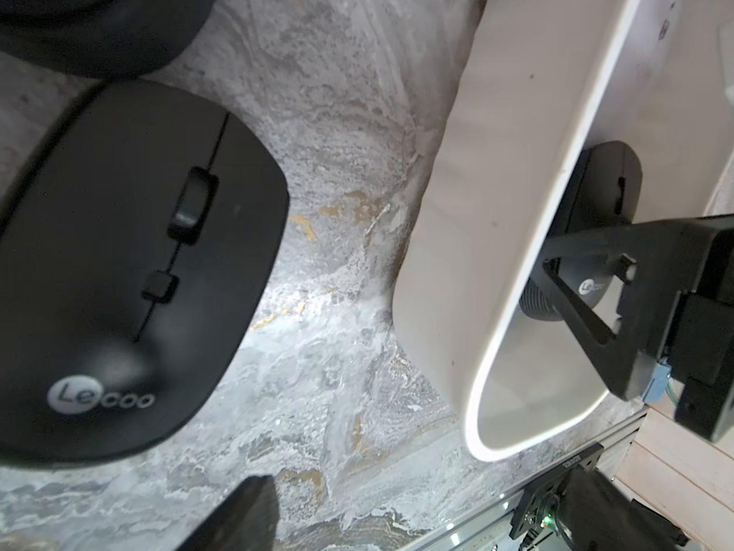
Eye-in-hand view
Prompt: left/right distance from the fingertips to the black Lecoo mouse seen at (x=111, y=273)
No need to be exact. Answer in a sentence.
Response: The lateral shift required before the jaws line up with the black Lecoo mouse seen at (x=111, y=273) is 7 cm left.

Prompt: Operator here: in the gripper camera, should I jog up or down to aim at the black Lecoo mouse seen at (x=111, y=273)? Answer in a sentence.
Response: For the jaws to point directly at the black Lecoo mouse seen at (x=111, y=273), the camera frame direction is up.

